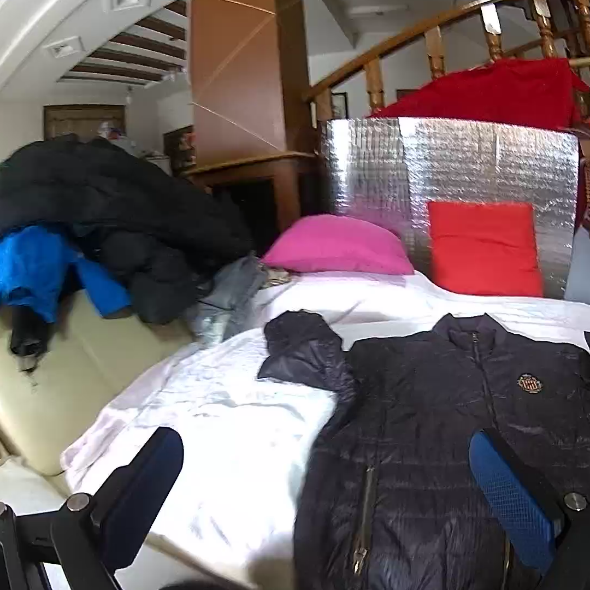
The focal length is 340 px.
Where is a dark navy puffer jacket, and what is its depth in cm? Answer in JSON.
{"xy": [464, 438], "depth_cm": 40.7}
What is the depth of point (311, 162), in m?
1.16
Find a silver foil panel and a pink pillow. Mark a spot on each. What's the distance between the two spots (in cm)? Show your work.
Silver foil panel: at (452, 171), depth ≈ 107.5 cm
Pink pillow: at (338, 246), depth ≈ 86.4 cm
Difference in the image plane ≈ 57.1 cm
Depth difference = 107.5 - 86.4 = 21.1 cm
Distance = √(difference in the image plane² + depth difference²) = √(57.1² + 21.1²) = 60.9 cm
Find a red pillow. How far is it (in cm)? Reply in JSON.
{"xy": [484, 249], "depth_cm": 102.1}
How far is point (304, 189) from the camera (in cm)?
113.8
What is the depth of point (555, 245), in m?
1.04
